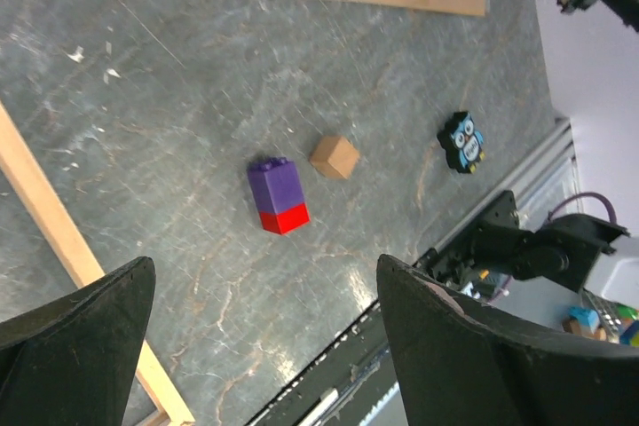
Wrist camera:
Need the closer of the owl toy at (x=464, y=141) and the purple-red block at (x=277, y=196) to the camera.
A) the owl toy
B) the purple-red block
B
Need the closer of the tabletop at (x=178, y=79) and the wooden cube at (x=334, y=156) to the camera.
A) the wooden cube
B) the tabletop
B
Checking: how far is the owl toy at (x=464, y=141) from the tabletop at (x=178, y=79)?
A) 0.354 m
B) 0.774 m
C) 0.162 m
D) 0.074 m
A
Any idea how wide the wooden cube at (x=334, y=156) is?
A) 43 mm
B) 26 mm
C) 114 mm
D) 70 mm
A
